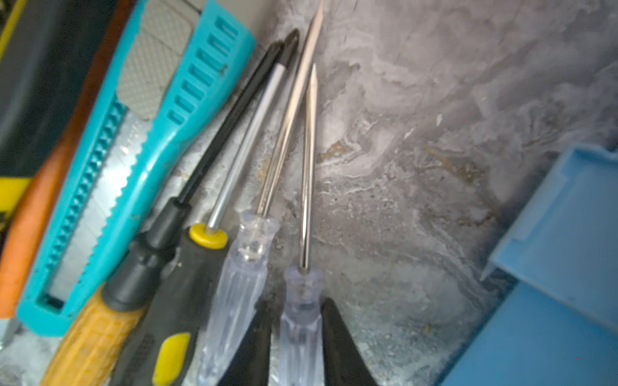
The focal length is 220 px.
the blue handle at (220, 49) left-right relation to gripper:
Left
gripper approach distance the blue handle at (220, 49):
2 cm
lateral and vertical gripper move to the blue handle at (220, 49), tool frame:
2 cm left; 9 cm up
